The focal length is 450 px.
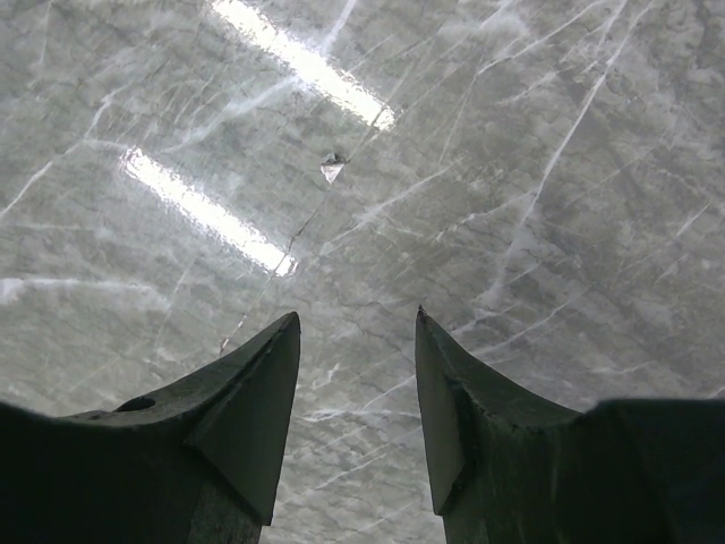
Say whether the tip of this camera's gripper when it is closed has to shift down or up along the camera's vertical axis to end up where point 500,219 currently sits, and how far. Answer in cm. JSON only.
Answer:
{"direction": "up", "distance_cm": 4.1}

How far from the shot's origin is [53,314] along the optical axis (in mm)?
237

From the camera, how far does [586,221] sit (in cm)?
19.6

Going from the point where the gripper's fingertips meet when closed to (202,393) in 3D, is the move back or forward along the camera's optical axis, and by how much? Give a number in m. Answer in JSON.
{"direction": "back", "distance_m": 0.066}

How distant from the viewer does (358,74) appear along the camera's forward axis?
0.193 metres

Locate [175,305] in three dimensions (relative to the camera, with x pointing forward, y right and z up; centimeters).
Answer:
(22.8, -10.1, -1.8)

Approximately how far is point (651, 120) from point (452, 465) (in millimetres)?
176

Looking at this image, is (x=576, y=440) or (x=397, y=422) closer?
(x=576, y=440)

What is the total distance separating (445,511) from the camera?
0.296 feet

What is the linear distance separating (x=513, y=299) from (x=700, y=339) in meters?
0.087

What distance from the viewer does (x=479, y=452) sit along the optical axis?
0.061 m

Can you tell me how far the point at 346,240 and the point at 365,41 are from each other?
0.087 metres

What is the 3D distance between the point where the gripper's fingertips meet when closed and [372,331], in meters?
0.071

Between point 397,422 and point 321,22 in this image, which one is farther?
point 397,422

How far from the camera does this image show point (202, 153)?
0.209 meters

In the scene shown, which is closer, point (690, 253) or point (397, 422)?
point (690, 253)

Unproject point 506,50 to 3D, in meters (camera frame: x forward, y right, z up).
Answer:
(0.184, 0.056, 0.091)

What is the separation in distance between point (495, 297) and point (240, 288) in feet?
0.406

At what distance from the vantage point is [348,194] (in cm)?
20.5

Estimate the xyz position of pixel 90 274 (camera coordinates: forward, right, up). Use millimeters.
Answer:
(229, -146, -3)

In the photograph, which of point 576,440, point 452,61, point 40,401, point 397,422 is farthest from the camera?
point 40,401

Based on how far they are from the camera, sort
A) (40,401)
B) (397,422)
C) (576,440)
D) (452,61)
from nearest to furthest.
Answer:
(576,440)
(452,61)
(397,422)
(40,401)

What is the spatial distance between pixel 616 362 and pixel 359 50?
0.184 metres

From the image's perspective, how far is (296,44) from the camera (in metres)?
0.193

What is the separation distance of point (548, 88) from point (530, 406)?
156 mm

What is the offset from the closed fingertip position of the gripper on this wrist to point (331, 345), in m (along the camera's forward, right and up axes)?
(0.074, -0.015, -0.019)

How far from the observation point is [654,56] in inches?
7.03
